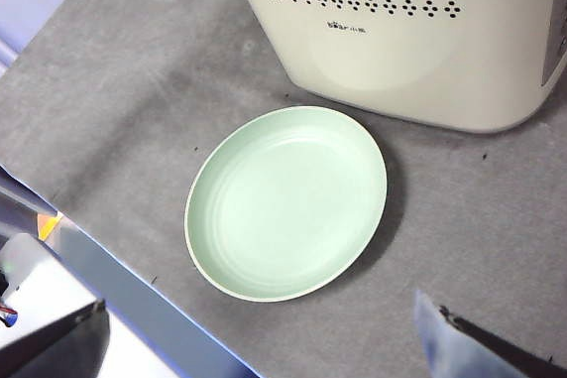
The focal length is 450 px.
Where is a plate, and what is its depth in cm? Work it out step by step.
Pixel: (284, 200)
Endpoints: (208, 282), (362, 127)
Size in the image = √((362 - 208)² + (282 - 127)²) = 218 px
True size ≈ 19.8 cm
Distance = focal length · true size / size in the image = 450 · 19.8 / 218 = 40.9 cm
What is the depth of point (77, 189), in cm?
57.4
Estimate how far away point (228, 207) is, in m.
0.454
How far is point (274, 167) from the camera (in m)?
0.452
